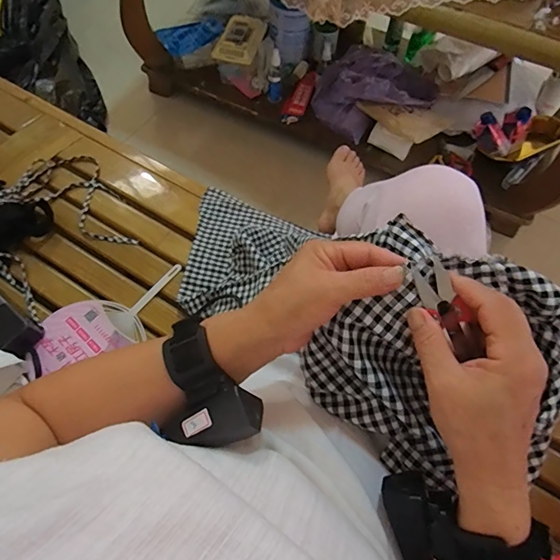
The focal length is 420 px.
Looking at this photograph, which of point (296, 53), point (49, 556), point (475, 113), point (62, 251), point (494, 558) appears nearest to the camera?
point (49, 556)

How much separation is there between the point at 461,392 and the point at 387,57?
1092mm

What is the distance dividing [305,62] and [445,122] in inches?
17.23

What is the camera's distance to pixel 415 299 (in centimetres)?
29.2

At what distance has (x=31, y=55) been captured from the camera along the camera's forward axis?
1.11 meters

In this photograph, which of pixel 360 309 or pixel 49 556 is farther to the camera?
pixel 360 309

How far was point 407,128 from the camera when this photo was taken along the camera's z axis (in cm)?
97.0

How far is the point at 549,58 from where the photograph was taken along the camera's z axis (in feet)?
2.22

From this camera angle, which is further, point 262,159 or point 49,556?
point 262,159

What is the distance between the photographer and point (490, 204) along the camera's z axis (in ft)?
3.33

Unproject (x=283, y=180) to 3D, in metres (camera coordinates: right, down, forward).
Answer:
(0.010, -0.258, 1.087)

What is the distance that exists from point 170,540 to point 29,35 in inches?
52.52

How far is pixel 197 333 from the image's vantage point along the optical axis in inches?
12.14

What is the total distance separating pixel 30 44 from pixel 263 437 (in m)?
1.26

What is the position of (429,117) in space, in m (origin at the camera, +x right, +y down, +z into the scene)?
(0.381, -0.416, 1.067)

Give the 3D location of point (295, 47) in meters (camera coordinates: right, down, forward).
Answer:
(0.042, -0.653, 1.173)

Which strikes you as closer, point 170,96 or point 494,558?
point 494,558

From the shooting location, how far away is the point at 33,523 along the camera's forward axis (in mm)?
187

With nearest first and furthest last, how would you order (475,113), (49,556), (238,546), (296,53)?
(49,556) → (238,546) → (475,113) → (296,53)

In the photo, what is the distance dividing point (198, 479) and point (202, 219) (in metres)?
0.52

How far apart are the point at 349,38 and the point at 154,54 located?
1.907ft

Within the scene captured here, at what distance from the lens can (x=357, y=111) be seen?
105.5 centimetres

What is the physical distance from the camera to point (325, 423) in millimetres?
344
